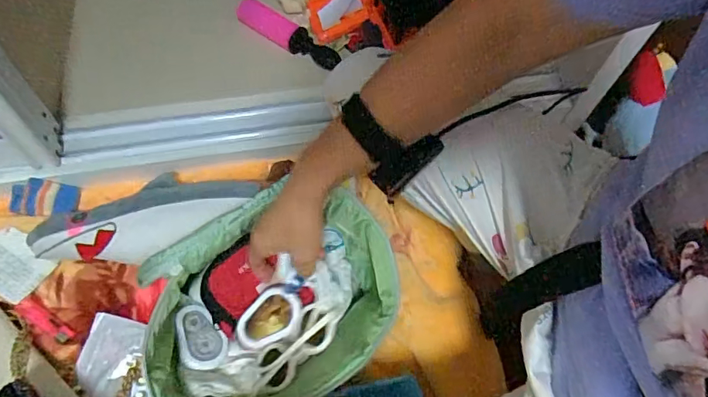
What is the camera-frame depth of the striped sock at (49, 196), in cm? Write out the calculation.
Edge pixels: (10, 195), (80, 201)
Actual span across the line of sight ≈ 9.9 cm
Apparent span = √((80 - 10)² + (201 - 195)²) = 70 px
Focal length ≈ 480 px
Distance = focal length × actual span / apparent span = 480 × 9.9 / 70 = 67.9 cm
